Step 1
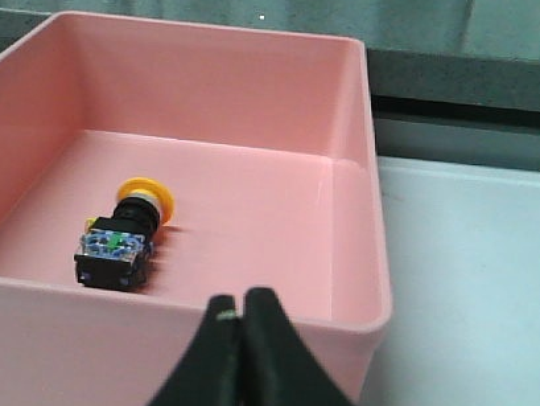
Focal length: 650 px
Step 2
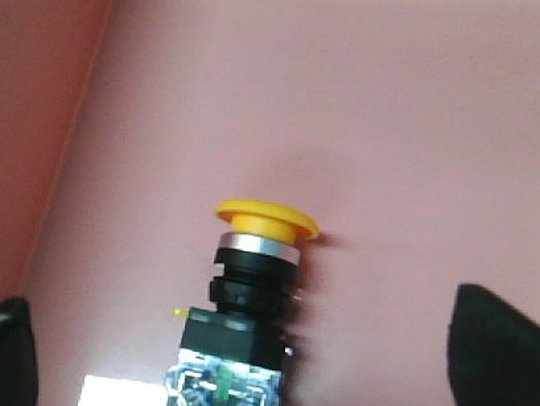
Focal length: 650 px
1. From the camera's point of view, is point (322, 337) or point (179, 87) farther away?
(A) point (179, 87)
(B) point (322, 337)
A
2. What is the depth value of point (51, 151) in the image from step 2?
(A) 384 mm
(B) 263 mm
B
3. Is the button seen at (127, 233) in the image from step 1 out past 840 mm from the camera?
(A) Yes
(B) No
B
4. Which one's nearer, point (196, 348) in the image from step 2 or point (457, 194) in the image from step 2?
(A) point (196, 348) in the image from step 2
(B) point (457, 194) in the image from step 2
A
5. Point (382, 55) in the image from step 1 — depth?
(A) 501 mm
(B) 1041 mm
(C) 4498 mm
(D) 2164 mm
A
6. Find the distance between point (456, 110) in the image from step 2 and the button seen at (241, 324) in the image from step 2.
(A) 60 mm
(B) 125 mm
B
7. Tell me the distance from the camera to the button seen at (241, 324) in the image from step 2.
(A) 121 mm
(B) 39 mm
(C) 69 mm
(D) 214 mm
D
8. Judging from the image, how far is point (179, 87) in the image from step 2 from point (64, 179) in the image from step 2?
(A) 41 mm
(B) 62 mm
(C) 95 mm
B
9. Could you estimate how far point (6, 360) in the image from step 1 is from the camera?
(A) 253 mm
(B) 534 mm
A
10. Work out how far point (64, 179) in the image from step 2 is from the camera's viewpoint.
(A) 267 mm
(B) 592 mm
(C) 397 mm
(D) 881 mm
A
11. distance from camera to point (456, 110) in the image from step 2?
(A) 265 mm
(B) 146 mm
A
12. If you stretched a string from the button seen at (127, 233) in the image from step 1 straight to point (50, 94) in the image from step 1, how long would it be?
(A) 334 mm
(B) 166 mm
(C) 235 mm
B
